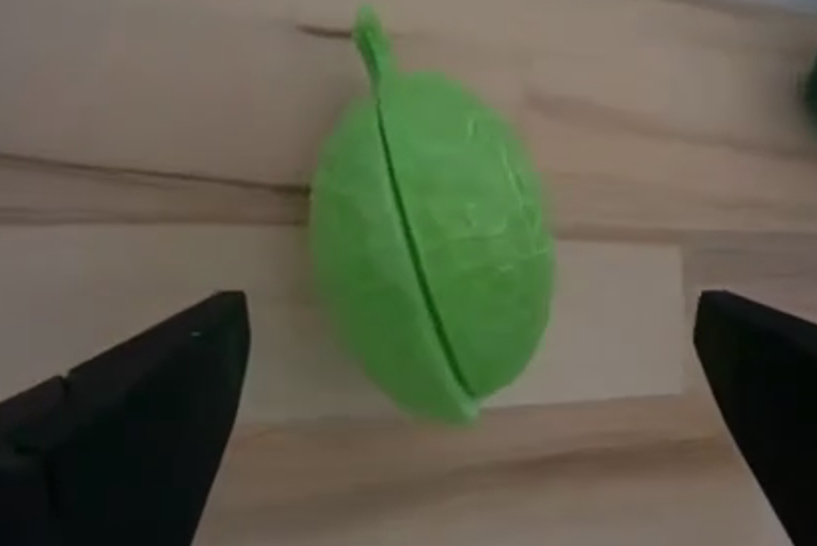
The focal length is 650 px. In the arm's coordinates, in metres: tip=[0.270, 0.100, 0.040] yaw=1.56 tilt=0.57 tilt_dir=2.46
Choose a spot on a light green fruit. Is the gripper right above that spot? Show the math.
Light green fruit: pixel (434, 255)
Spot straight below the gripper: (463, 324)
Error right in the picture ≈ -0.006 m
Error up in the picture ≈ 0.013 m
Picture right, in the arm's axes = (cos(yaw), sin(yaw)) = (cos(1.56), sin(1.56)) = (0.011, 1.000)
Picture up, in the arm's axes = (-sin(yaw), cos(yaw)) = (-1.000, 0.011)
Move = error right · picture right + error up · picture up = -0.006 · (0.011, 1.000) + 0.013 · (-1.000, 0.011) = (-0.013, -0.006) m
Target = tip + move = (0.270, 0.100) + (-0.013, -0.006) = (0.257, 0.094) m
Distance to move = √((-0.013)² + (-0.006)²) = 0.014 m
Lined up (within 0.02 m)? 0.014 < 0.02, so yes
